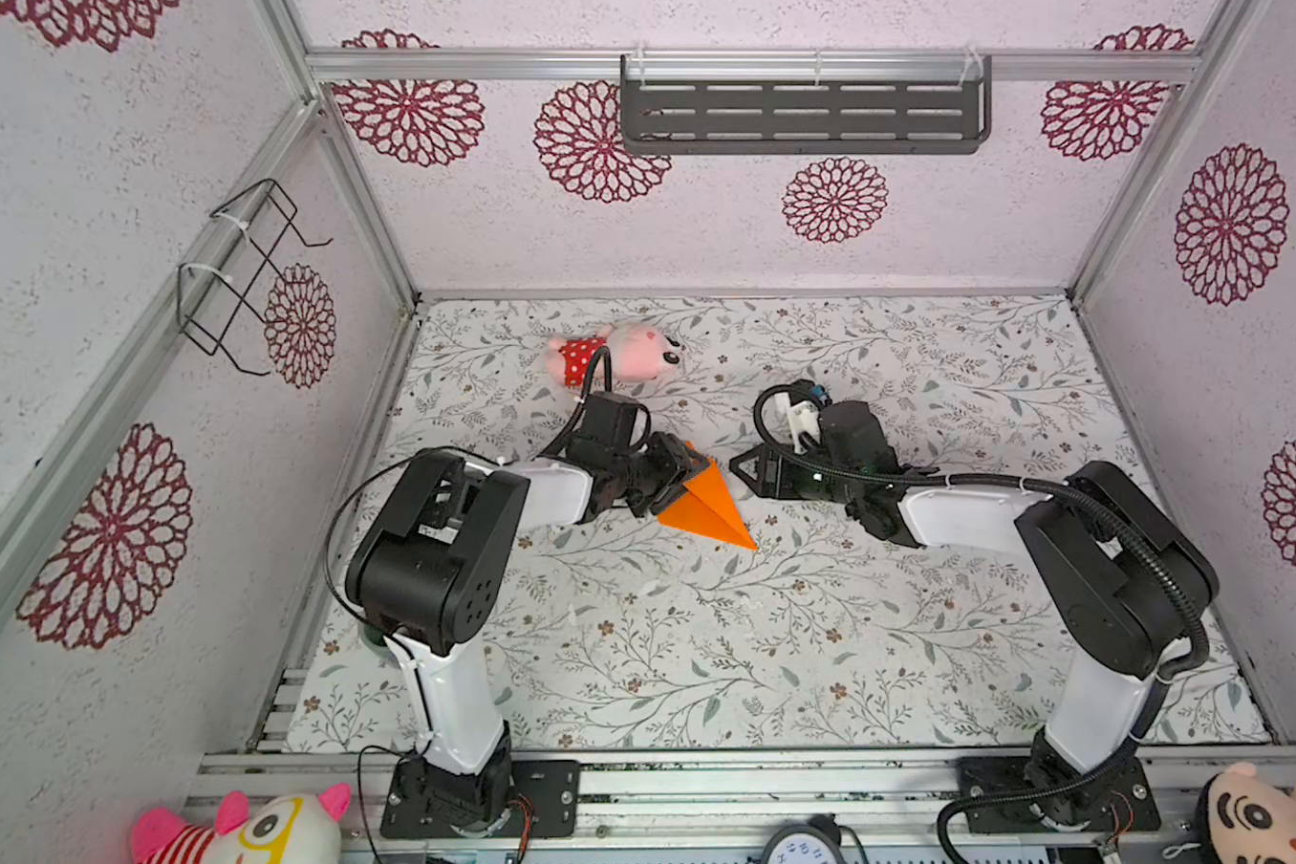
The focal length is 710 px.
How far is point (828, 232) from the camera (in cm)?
120.0
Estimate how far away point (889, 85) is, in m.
0.969
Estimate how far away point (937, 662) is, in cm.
85.1
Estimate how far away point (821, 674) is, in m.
0.841
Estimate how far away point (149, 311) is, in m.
0.704
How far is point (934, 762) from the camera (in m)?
0.787
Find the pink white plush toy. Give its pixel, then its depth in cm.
(285, 832), 67.1 cm
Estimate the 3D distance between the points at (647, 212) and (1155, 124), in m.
0.764
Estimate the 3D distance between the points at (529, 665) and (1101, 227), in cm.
108.9
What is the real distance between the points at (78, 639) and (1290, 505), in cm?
126.5
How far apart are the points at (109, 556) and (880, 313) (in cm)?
105.1
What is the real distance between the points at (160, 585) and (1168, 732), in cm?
109.5
